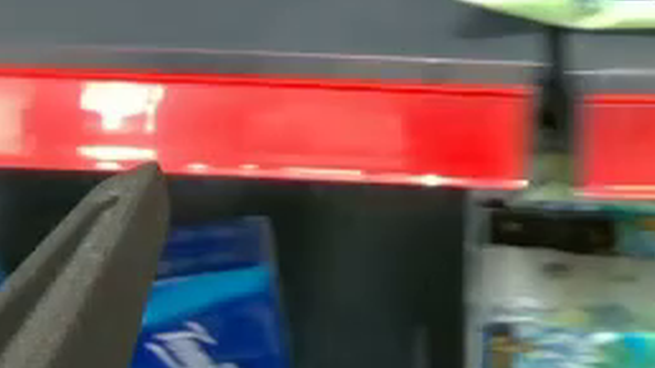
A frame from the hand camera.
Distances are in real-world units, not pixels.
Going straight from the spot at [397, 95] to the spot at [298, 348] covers 44.8 cm.
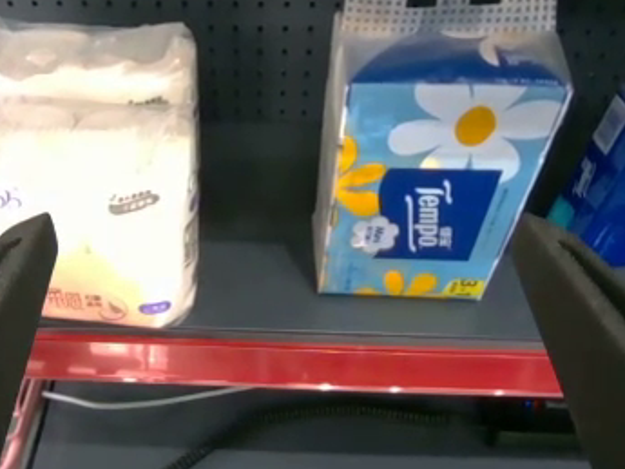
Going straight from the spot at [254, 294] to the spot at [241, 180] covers 14.1 cm.
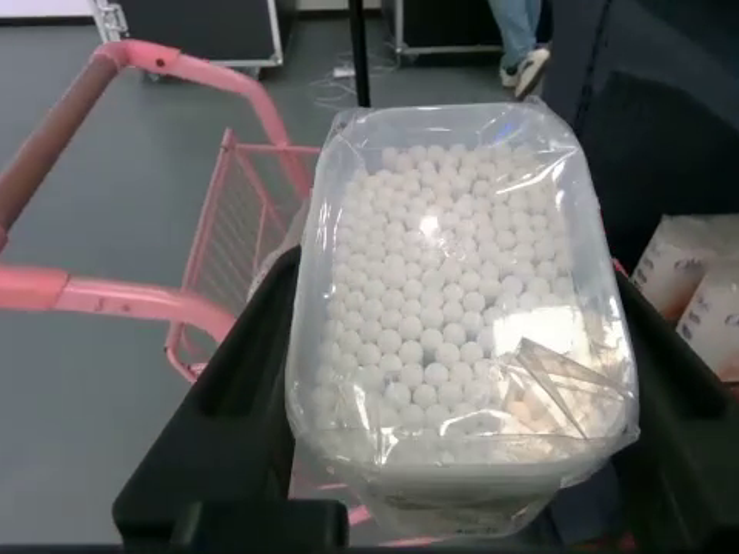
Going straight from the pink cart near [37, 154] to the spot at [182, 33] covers 212.1 cm.
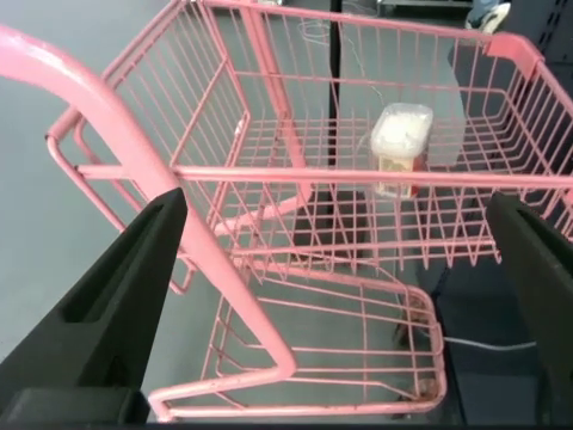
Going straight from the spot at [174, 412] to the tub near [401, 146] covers 62.8 cm.
